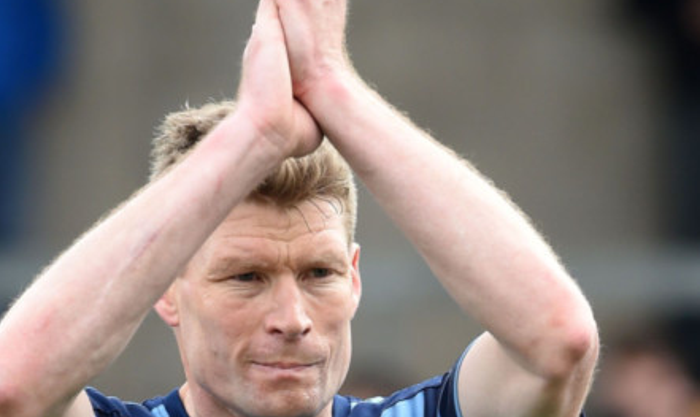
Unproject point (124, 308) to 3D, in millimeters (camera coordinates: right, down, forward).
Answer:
(-389, 172, 6742)

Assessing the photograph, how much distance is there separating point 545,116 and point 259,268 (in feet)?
51.3

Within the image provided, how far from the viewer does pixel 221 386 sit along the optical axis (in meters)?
7.21

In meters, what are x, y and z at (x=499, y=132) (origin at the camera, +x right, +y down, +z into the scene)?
(0.86, -0.44, 22.50)

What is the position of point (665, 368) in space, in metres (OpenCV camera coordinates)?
(1.26, 0.64, 15.69)

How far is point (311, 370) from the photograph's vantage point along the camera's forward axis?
279 inches

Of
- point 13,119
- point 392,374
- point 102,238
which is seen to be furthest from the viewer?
point 13,119

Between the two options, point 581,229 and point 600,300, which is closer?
point 600,300

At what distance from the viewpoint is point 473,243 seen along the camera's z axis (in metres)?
6.87

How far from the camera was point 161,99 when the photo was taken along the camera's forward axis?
2146 centimetres

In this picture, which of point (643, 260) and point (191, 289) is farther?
point (643, 260)

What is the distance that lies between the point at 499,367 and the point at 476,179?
1.12 feet

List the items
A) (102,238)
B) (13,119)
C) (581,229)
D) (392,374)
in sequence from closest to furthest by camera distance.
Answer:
(102,238) → (392,374) → (13,119) → (581,229)

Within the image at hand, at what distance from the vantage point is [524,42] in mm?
22545

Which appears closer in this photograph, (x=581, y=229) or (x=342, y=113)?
(x=342, y=113)

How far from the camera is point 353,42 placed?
21.5 metres

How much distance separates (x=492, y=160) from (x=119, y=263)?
1581 cm

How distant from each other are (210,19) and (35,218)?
1.69m

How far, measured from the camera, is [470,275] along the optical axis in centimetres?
686

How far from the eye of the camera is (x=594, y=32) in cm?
2266

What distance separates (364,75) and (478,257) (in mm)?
14440

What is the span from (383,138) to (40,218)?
1376 centimetres

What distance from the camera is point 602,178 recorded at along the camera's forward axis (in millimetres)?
22958
